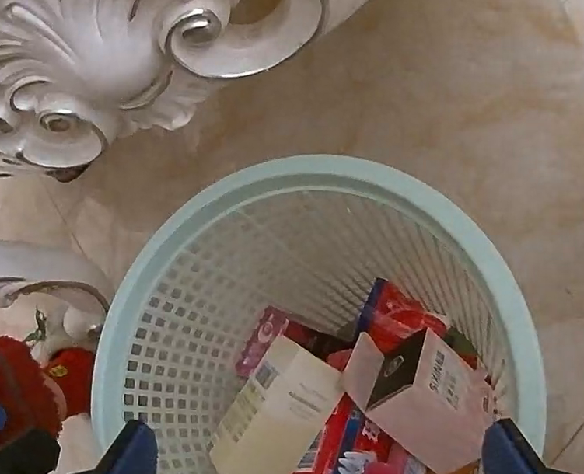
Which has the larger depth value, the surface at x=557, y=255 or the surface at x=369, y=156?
surface at x=369, y=156
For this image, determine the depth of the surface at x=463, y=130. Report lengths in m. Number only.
0.460
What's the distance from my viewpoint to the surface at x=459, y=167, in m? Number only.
0.448
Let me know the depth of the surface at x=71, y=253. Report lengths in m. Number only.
0.520
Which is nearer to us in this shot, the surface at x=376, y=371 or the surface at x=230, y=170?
surface at x=376, y=371
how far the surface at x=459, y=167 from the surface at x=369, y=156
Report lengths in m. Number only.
0.101
